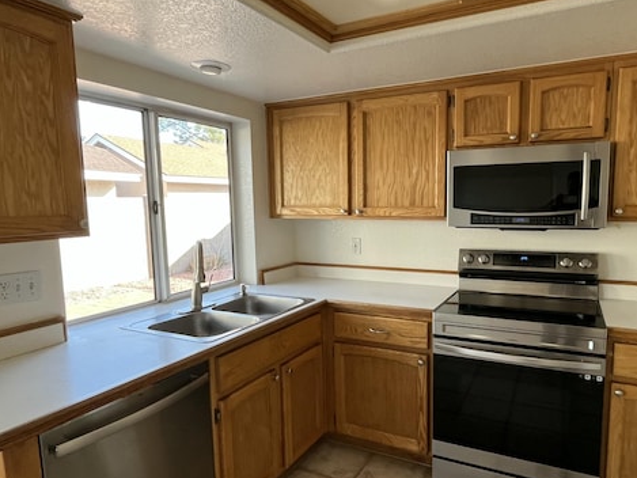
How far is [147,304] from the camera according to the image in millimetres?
2440

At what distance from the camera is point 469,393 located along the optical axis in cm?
200

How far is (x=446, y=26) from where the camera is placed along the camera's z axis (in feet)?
5.42

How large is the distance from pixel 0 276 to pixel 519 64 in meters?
2.36

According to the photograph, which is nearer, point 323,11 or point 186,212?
point 323,11

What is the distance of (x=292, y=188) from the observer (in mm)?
2866

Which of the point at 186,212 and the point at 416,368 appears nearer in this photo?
the point at 416,368

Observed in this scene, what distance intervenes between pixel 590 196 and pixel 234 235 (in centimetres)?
211

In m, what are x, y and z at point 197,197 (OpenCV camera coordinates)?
(-0.71, -0.25, 2.70)

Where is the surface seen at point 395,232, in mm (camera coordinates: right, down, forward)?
(518, -39, 2804)

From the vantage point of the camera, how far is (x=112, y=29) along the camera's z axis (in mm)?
1710

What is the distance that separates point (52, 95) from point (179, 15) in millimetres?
507

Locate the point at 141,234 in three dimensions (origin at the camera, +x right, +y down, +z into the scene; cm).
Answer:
(-92, -2, 240)

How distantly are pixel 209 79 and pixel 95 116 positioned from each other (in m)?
0.58

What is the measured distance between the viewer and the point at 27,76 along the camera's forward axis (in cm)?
151

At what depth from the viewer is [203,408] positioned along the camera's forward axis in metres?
1.72

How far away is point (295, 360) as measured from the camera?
87.1 inches

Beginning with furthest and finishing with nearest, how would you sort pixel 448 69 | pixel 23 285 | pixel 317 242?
1. pixel 317 242
2. pixel 448 69
3. pixel 23 285

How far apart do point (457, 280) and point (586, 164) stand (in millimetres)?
1012

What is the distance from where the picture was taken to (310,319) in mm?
2329

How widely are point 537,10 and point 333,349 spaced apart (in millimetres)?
1853

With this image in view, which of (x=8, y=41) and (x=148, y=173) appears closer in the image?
(x=8, y=41)

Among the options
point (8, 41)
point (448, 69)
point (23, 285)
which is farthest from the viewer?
point (448, 69)
